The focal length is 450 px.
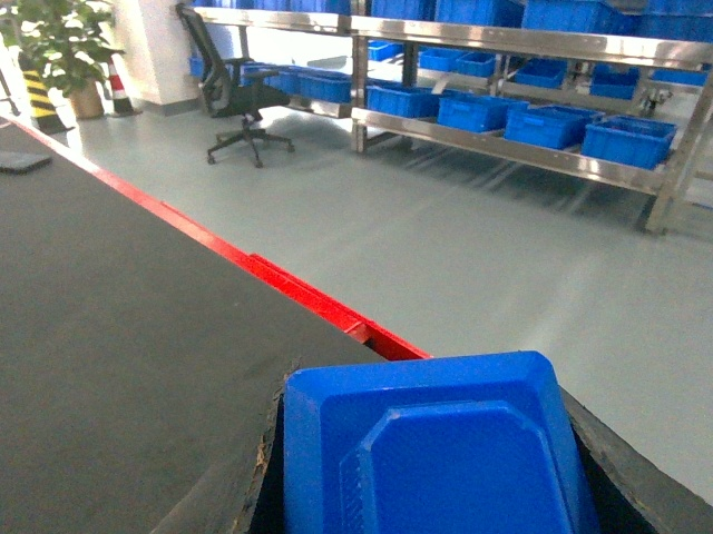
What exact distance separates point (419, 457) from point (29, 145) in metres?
1.297

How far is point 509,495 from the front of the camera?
6.4cm

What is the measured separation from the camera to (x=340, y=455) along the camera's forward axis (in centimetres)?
6.5

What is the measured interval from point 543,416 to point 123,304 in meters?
0.591

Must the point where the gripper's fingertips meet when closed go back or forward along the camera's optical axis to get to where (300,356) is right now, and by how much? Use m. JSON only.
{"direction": "forward", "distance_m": 0.380}

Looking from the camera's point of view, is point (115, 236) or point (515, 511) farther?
point (115, 236)

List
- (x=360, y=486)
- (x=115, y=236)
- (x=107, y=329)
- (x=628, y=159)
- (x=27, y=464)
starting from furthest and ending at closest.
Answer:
(x=628, y=159), (x=115, y=236), (x=107, y=329), (x=27, y=464), (x=360, y=486)

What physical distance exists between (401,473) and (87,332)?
0.554 meters

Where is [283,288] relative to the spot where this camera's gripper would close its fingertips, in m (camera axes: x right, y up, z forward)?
(-0.116, 0.009, 0.484)

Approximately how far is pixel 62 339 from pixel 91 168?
0.580m

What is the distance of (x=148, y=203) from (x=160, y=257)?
209 millimetres

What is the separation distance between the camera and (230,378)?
454 mm

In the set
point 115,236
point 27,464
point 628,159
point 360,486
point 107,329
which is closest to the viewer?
point 360,486

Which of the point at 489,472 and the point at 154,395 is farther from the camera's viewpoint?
the point at 154,395

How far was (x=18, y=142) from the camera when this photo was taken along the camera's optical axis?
3.431 ft

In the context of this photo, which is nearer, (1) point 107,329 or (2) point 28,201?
(1) point 107,329

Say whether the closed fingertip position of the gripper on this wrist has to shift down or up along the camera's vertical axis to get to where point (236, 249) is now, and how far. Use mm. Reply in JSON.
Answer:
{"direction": "up", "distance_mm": 65}

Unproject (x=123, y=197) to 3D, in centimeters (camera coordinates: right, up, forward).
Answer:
(-44.5, 14.9, 82.2)

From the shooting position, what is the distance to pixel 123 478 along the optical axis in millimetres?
360

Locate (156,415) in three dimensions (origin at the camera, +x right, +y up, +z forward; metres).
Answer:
(-0.193, -0.127, 0.413)

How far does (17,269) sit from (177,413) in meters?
0.398

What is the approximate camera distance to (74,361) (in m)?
0.472

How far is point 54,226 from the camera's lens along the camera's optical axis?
2.395 feet

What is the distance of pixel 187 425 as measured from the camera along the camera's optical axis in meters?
0.405

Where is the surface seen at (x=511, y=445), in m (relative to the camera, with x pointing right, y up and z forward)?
(0.021, -0.025, 0.066)

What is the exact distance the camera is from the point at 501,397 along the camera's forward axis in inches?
2.75

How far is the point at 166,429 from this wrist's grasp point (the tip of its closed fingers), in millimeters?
371
